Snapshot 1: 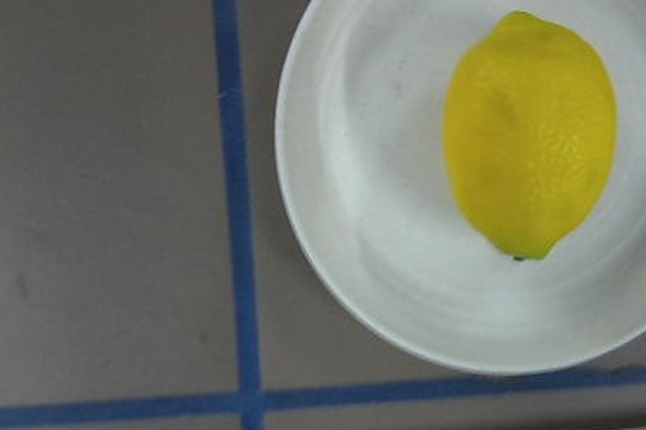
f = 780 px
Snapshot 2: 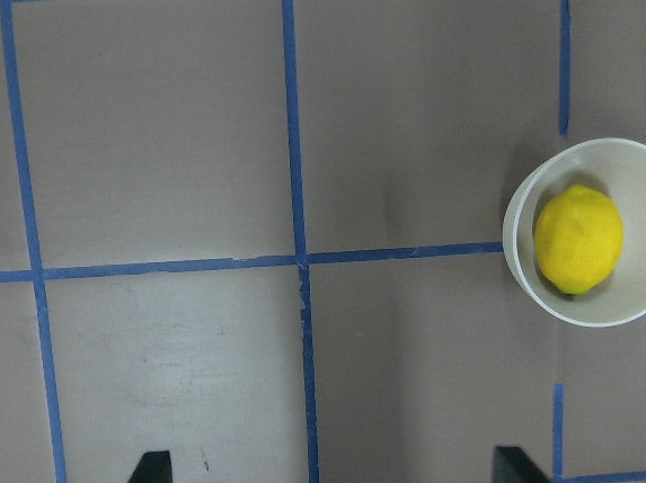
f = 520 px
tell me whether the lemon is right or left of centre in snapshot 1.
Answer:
right
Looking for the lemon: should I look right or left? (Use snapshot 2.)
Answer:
right
